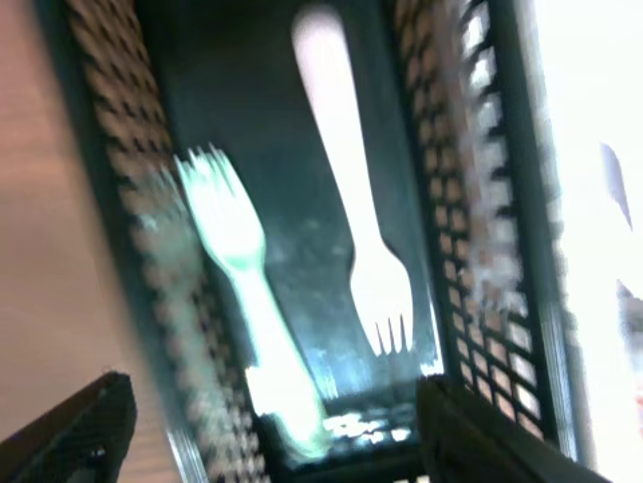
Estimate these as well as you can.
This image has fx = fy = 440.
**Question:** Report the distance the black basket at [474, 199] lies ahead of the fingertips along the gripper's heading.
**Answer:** I'd say 0.074m.

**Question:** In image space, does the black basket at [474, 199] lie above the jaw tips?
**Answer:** Yes.

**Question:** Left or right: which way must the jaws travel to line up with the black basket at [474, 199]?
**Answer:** Right.

